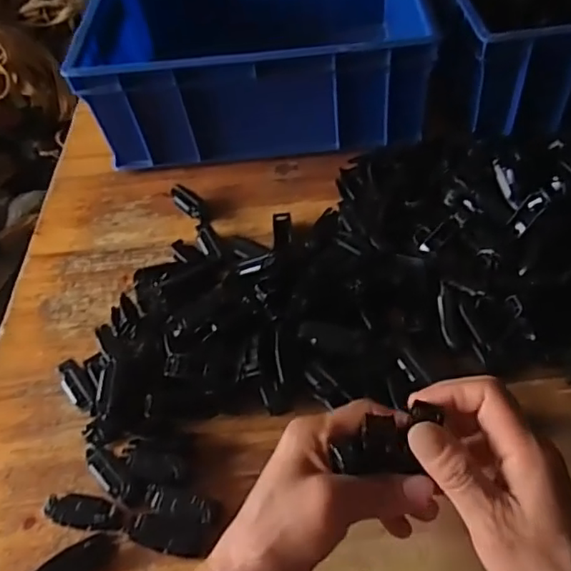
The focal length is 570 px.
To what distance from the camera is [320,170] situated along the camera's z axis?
56.6 cm

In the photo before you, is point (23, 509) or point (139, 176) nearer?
point (23, 509)

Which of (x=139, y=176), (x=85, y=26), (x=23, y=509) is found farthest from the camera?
(x=139, y=176)

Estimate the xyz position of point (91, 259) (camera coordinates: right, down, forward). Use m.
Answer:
(-0.177, -0.030, 0.538)

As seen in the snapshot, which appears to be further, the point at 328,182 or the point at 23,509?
the point at 328,182

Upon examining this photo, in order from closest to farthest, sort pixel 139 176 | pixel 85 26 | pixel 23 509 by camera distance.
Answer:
1. pixel 23 509
2. pixel 85 26
3. pixel 139 176

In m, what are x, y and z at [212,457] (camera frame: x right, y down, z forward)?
(-0.047, 0.113, 0.407)

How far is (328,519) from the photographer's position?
279 millimetres

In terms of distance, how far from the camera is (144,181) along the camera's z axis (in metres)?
0.595

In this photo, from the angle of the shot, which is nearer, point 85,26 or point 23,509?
point 23,509

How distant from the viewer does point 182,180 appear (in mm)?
592

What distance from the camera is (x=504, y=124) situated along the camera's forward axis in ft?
1.771

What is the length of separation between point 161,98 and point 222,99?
55 mm

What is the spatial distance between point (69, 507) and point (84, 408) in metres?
0.070

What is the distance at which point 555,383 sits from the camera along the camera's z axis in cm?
40.9

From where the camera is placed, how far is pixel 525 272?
0.438 metres

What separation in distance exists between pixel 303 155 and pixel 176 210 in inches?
5.60

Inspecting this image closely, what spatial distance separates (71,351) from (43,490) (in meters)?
0.108

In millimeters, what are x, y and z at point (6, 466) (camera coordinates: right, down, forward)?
(-195, 123, 433)

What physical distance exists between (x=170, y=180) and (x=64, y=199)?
0.108 m

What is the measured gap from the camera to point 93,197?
0.586 metres

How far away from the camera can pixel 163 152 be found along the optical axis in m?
0.579

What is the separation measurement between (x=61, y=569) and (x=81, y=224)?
30.7cm
